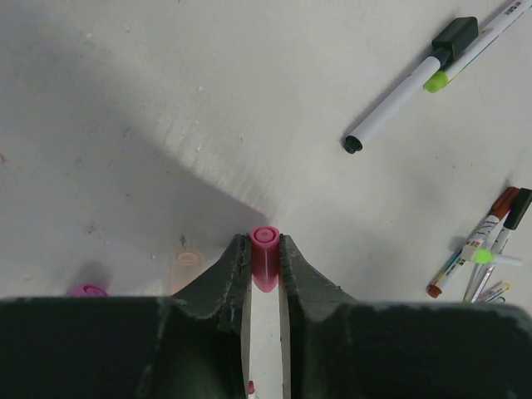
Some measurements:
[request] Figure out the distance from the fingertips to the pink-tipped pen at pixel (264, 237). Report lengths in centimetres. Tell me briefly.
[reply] Estimated at 1.8 cm.
